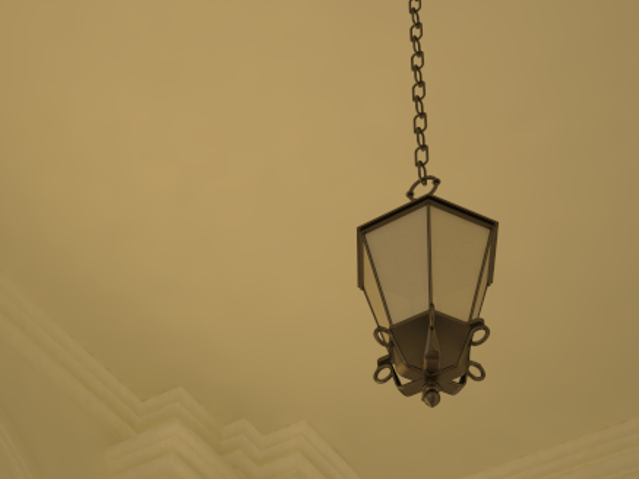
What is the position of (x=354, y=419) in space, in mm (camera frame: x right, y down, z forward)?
(221, 1078, 7766)

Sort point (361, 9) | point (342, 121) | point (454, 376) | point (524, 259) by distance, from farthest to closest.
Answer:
point (524, 259), point (342, 121), point (361, 9), point (454, 376)

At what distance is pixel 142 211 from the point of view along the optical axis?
21.9 feet

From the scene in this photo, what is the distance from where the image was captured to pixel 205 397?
7648 mm

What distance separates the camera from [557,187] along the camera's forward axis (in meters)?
6.59

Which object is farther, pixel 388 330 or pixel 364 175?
pixel 364 175

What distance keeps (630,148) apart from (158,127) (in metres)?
2.23

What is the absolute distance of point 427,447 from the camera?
793 cm

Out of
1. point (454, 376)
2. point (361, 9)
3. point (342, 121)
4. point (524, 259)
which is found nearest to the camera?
point (454, 376)

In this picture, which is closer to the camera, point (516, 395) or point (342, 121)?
point (342, 121)

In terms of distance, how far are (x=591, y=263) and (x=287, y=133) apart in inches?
69.4

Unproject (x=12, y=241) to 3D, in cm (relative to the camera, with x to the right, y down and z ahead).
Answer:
(-163, 0, 683)

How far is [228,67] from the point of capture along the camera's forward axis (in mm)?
6125

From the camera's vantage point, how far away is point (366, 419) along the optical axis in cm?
776

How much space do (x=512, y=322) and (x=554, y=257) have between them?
0.49 m

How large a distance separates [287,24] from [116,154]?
1.09m

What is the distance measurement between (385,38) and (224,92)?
772 millimetres

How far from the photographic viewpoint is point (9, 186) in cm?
658

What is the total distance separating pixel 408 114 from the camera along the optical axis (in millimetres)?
6298

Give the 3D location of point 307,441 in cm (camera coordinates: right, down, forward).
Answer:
(-6, 122, 780)

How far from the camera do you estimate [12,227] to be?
22.2 feet

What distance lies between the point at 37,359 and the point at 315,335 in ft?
5.15

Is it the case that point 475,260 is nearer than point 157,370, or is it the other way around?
point 475,260
